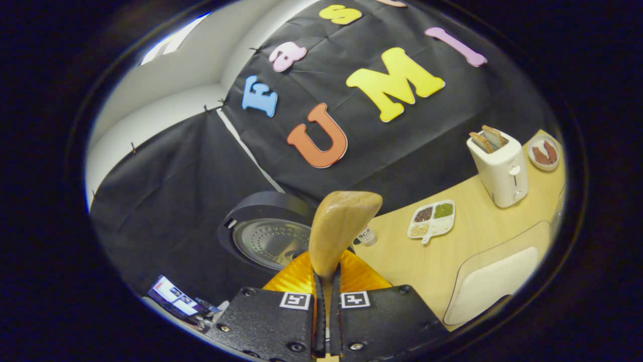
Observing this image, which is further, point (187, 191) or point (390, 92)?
point (187, 191)

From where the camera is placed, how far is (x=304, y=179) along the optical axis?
88.1 cm

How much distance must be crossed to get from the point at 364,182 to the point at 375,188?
0.188 ft

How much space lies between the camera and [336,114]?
25.90 inches

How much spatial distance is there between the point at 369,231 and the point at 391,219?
0.517 ft

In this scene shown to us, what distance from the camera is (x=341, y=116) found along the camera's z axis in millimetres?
652

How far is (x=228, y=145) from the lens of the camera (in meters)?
0.866

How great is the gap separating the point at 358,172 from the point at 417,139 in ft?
1.038

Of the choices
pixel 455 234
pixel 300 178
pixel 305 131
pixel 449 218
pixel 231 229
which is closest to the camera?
pixel 231 229

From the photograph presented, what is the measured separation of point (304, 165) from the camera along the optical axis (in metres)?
0.850

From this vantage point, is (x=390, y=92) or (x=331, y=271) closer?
(x=331, y=271)

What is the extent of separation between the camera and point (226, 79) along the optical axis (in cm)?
131.2

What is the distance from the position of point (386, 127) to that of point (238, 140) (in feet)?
3.085

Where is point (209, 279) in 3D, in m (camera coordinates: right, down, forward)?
(-0.752, 0.703, 0.667)

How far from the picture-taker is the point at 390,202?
0.704 metres

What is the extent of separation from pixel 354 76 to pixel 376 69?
10.4 cm

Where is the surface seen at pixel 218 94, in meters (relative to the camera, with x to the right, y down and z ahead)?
(-1.283, -1.240, 1.336)

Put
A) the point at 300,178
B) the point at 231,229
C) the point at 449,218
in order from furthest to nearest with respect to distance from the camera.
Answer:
1. the point at 300,178
2. the point at 449,218
3. the point at 231,229

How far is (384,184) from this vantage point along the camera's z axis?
0.685 metres

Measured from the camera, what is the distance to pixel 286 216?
0.185 m

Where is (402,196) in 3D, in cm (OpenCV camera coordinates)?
(35.6, 6.2, 66.6)

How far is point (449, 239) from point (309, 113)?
0.808 meters

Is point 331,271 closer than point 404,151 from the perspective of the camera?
Yes
